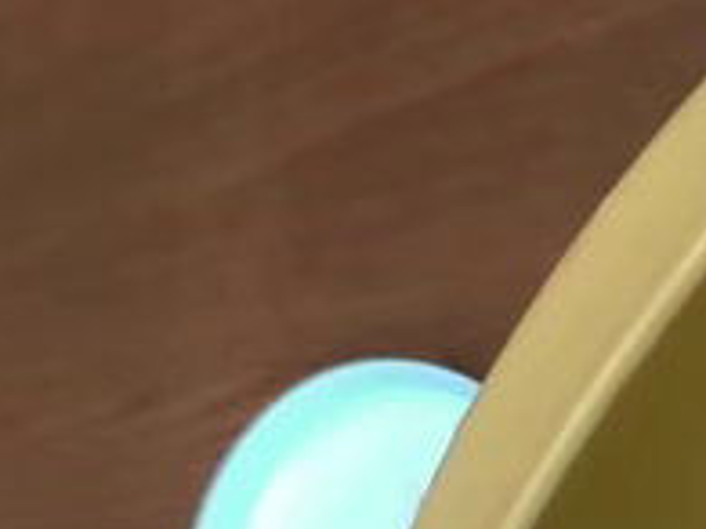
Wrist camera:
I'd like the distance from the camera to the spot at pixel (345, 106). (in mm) 435 mm
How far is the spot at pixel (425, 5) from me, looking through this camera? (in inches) 16 in
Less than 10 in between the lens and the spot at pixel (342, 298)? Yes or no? No
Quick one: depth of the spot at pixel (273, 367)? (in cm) 44 cm
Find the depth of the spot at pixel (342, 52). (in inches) 17 in
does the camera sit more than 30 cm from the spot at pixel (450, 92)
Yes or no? Yes
